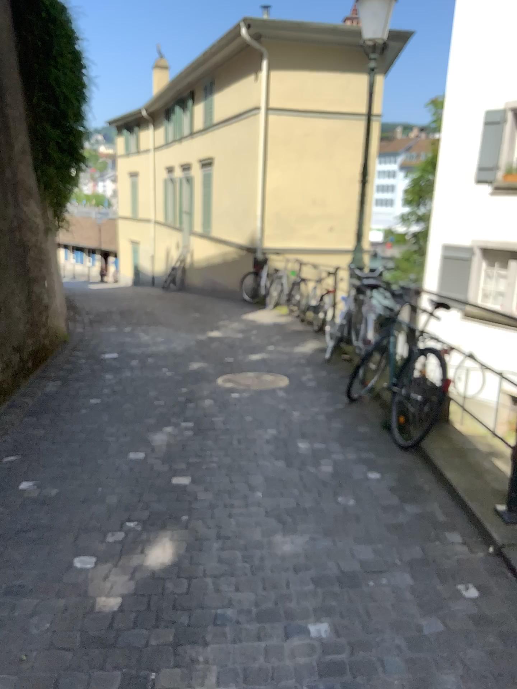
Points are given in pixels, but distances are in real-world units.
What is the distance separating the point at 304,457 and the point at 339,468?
27cm

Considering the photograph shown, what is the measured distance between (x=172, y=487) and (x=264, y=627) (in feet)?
4.26

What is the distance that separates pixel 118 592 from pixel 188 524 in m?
0.59

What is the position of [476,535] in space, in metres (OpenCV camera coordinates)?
(1.01, 0.90, 2.72)

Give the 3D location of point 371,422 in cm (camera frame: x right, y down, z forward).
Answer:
(85, 61, 444)

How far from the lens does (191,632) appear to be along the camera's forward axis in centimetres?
207

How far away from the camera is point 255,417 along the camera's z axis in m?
4.55

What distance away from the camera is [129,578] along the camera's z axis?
2393 millimetres

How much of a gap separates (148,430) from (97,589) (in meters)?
1.94

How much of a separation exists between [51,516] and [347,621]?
5.23 ft

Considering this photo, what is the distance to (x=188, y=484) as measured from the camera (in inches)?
130

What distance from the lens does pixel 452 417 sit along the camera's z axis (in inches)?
168

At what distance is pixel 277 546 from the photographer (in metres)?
2.64

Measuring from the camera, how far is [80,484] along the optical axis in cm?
331

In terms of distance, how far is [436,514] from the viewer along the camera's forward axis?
9.61ft

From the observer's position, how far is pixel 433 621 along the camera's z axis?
2.12 metres

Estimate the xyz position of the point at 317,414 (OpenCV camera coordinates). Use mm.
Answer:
(463, 574, 4637)
